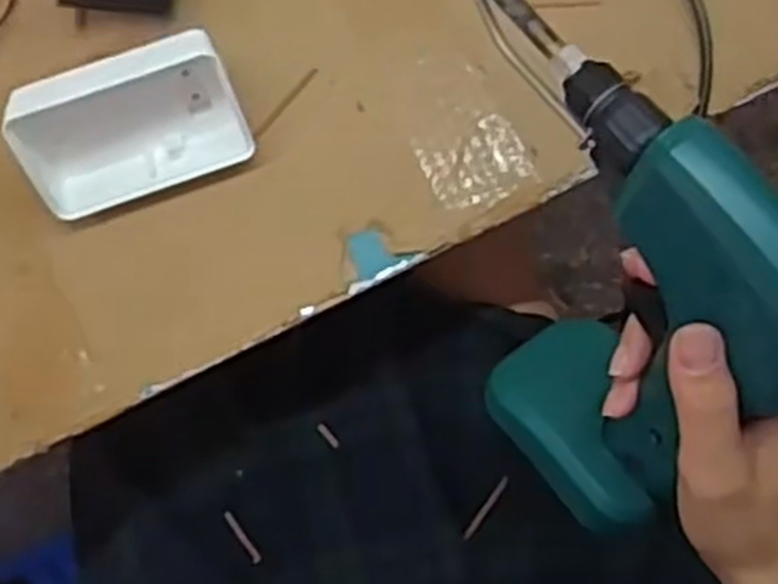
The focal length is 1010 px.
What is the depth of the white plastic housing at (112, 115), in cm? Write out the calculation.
Endpoints: (18, 166), (235, 89)
Real span ≈ 9.6 cm
Apparent span = sqrt((235 - 18)^2 + (166 - 89)^2) = 230 px
Distance from the camera = focal length * real span / apparent span = 1010 * 9.6 / 230 = 42.2 cm
